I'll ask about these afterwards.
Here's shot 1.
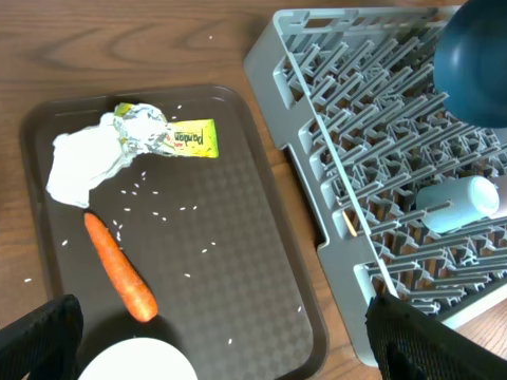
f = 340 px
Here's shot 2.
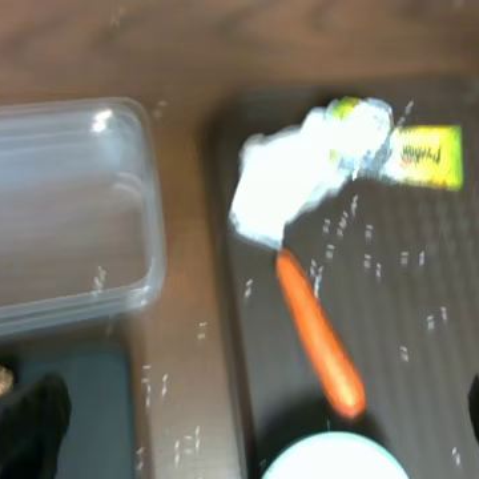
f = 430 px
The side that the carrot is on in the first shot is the left.
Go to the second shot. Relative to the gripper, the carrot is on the right.
